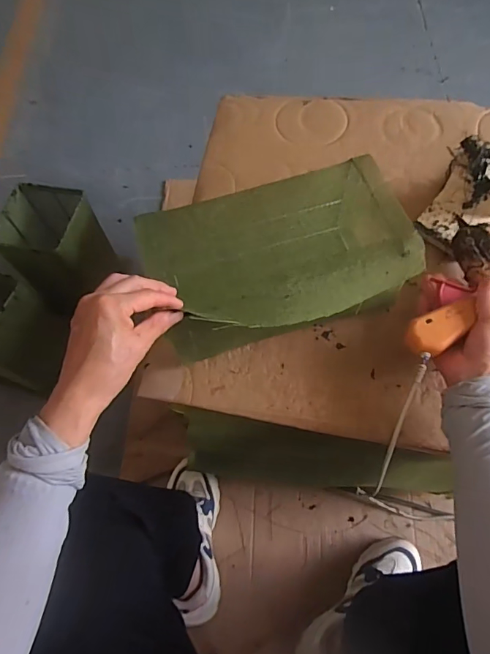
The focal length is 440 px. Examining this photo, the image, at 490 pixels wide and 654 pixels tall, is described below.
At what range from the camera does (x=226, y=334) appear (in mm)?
565

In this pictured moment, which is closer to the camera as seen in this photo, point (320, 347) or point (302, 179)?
point (302, 179)

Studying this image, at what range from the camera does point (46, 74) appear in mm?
1273

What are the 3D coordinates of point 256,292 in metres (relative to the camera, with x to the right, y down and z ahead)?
(0.012, -0.035, 0.449)

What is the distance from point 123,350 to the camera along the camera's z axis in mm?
365

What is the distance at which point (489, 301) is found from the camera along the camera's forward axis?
491mm

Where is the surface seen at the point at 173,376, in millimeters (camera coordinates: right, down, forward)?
(-91, 63, 558)

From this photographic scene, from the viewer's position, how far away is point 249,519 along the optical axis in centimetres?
79.2

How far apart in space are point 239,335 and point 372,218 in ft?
0.708

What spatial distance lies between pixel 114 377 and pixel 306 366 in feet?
0.890

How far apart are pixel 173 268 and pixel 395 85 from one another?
108.8cm

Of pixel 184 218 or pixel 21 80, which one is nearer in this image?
pixel 184 218

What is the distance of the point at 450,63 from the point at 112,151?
995mm

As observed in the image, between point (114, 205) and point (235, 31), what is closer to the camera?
point (114, 205)

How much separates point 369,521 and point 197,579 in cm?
31.7

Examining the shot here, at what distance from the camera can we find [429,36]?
1.298 m

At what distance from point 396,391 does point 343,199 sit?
238mm

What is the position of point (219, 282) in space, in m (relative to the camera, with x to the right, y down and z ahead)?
(-0.027, -0.046, 0.457)

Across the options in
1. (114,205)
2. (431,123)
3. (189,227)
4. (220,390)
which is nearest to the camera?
(189,227)

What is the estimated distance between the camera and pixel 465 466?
41.9cm

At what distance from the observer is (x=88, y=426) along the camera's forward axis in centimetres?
35.4

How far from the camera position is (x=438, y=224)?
607mm

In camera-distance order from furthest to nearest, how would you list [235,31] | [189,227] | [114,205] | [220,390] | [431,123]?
[235,31]
[114,205]
[431,123]
[220,390]
[189,227]
